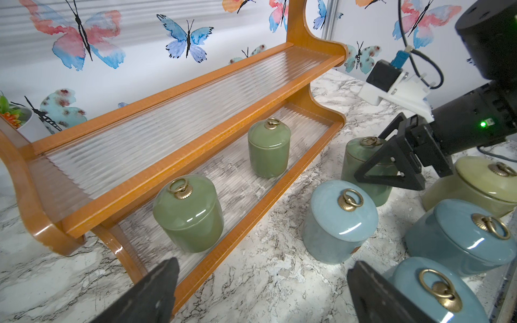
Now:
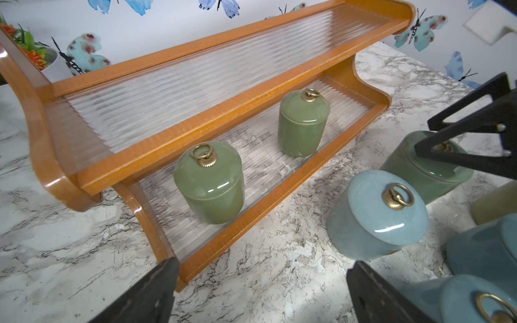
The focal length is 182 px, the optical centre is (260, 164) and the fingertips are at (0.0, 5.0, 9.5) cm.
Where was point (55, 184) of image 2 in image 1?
[43, 232]
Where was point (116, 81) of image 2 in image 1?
[94, 134]
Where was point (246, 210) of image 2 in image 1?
[226, 234]
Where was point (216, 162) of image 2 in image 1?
[192, 193]
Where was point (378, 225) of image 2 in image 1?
[338, 227]
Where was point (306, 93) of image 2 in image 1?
[268, 122]
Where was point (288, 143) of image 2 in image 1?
[260, 167]
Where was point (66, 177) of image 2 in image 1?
[53, 225]
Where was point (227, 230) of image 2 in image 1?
[210, 256]
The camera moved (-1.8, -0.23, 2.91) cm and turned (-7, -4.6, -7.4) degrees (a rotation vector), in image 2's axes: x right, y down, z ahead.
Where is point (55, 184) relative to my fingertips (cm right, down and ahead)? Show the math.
Match in image 1: (43, 232)
Lens distortion: small
With the camera's turn undone = (43, 232) rotated by (7, 4.6, 7.4) degrees = (76, 179)
Disparity in x = 76 - 55 = 21 px
Pixels from centre = 76 - 260 = -184 px
Depth = (focal length * move right - pixels from centre * move ahead) / disparity = (182 * (-1.8) - (-184) * 2.91) / 21 = (-327.6 - (-535.44)) / 21 = 207.84 / 21 = 9.9 cm
Right of the camera = (x - centre x) * depth / focal length = (55 - 260) * 9.9 / 182 = -11.2 cm
Down from the camera = (y - centre y) * depth / focal length = (184 - 164) * 9.9 / 182 = 1.1 cm
Offset = (right, down, depth) - fingertips = (-11.2, 1.1, 9.9) - (0.0, 5.0, 9.5) = (-11.2, -3.9, 0.4) cm
Between the fingers? no
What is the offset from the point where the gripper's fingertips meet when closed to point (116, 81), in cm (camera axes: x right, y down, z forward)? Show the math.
Match in image 1: (94, 134)
Lens distortion: small, but non-square pixels can throw off triangulation
Depth ~ 18.7 cm
Right of the camera ~ -15.0 cm
Down from the camera ~ -8.0 cm
Offset = (right, down, depth) - fingertips = (-15.0, -8.0, 18.7) - (0.0, 5.0, 9.5) = (-15.0, -13.0, 9.2) cm
Between the fingers? no
